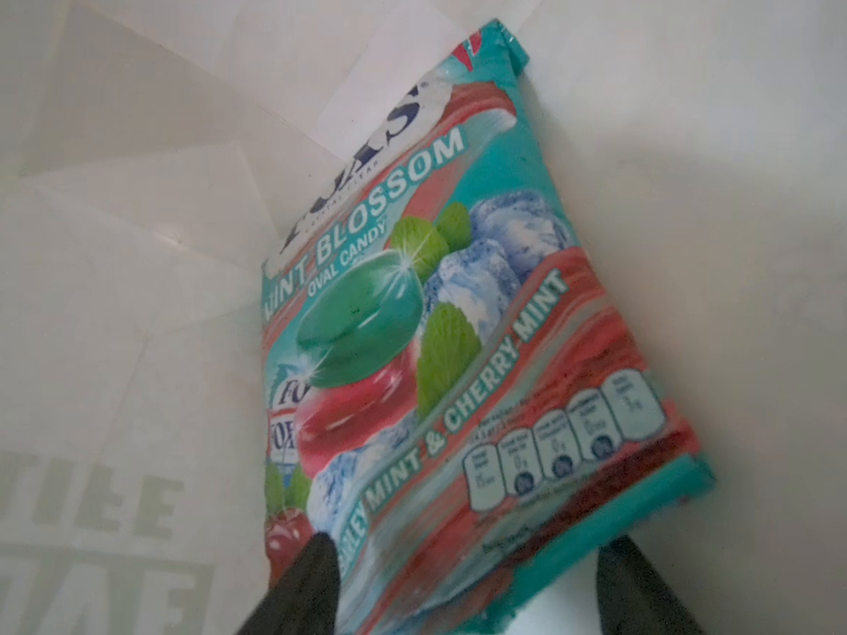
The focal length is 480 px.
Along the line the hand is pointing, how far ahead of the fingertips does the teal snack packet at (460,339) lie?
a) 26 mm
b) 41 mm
b) 41 mm
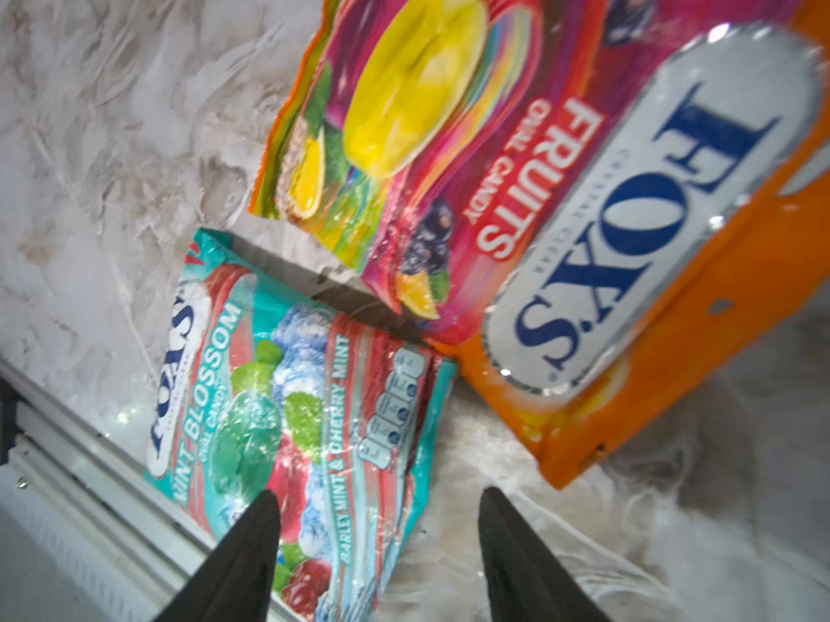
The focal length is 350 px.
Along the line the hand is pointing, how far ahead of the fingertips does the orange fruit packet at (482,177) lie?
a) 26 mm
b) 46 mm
b) 46 mm
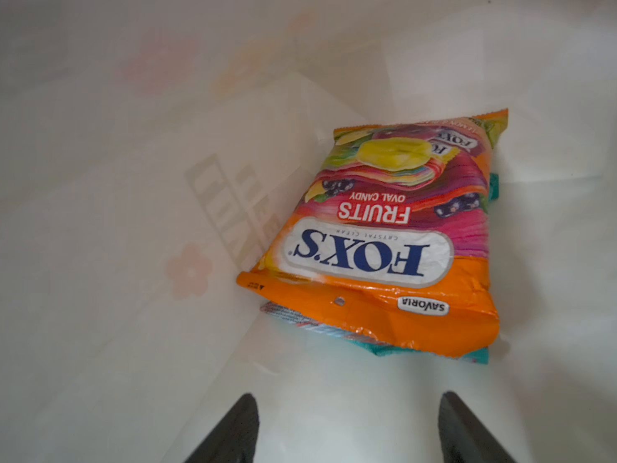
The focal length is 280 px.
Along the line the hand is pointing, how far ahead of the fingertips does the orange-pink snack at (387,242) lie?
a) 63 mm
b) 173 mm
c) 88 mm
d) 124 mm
c) 88 mm
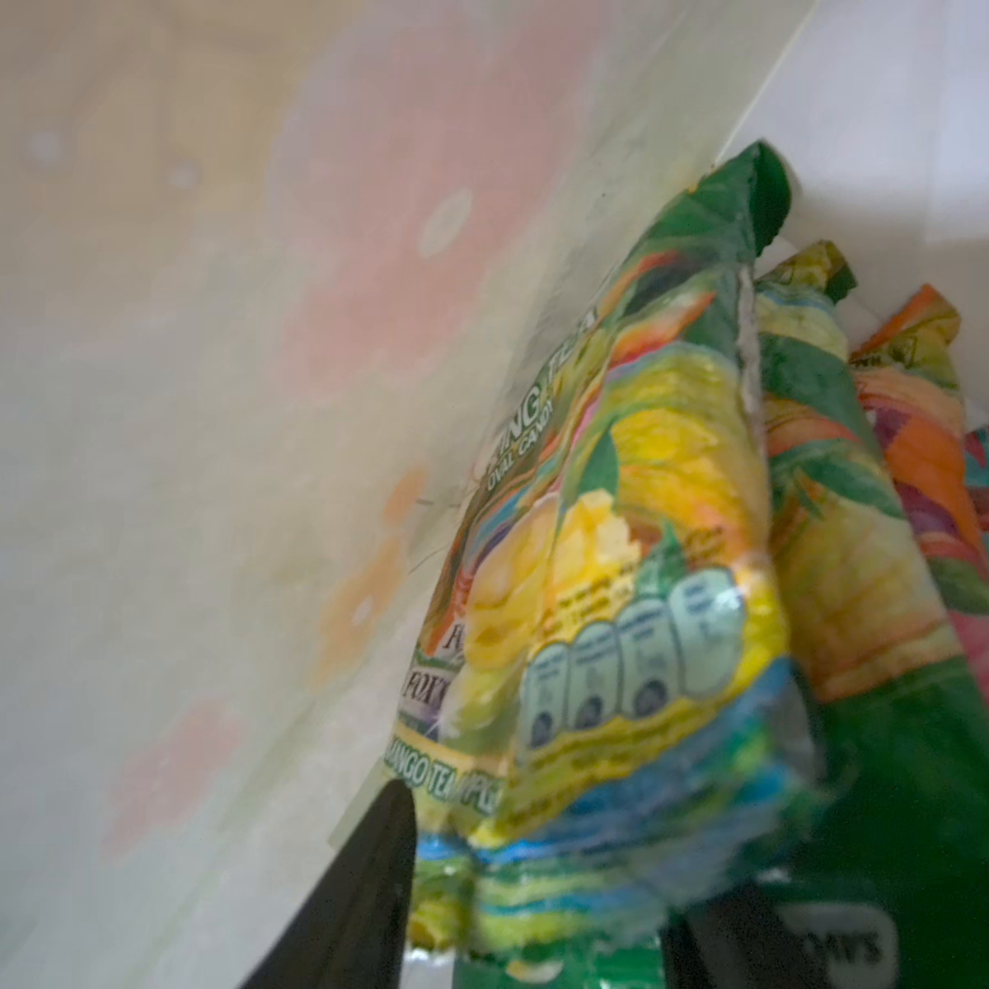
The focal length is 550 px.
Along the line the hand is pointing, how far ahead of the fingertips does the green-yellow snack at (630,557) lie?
5 mm
